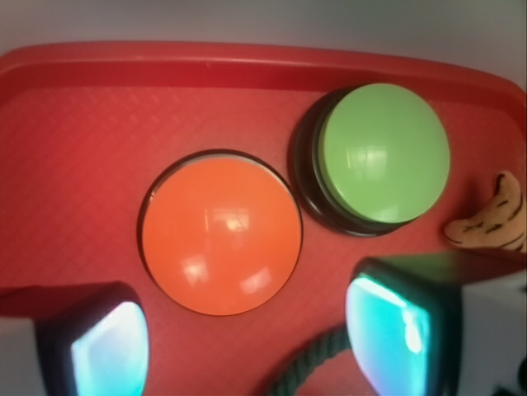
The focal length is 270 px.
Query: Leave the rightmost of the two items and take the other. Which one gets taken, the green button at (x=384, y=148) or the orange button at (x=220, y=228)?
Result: the orange button
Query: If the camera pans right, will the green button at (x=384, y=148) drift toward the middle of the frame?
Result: yes
